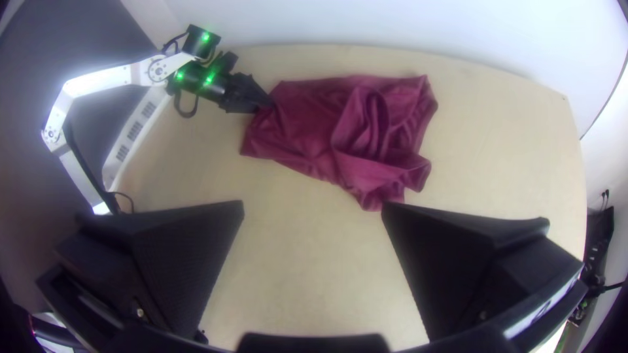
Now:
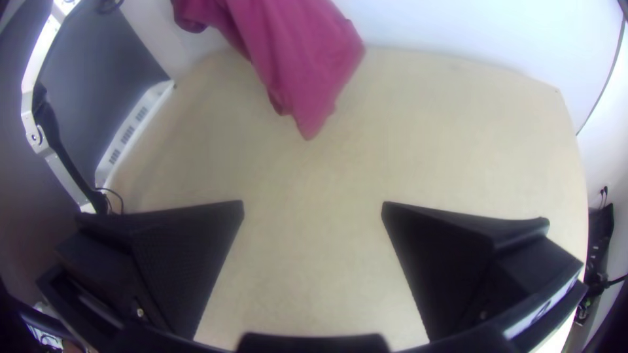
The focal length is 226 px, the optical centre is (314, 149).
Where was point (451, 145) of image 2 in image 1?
[458, 152]
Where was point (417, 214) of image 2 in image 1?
on the gripper
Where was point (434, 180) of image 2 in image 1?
[441, 187]
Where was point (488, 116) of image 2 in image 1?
[495, 123]
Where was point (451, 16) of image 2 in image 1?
[461, 16]
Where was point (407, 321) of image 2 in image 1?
[411, 320]
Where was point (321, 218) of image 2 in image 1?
[332, 222]
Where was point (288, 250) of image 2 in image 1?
[301, 252]
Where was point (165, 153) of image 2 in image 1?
[173, 153]
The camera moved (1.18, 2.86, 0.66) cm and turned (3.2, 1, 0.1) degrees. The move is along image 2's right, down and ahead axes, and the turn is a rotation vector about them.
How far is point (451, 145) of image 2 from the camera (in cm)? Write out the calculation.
Match in image 1: (458, 152)
Lens distortion: too large to triangulate
Depth ≈ 30.6 cm
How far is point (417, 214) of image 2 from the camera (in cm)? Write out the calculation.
Match in image 1: it moves with the camera, so can't triangulate
Depth ≈ 7.5 cm
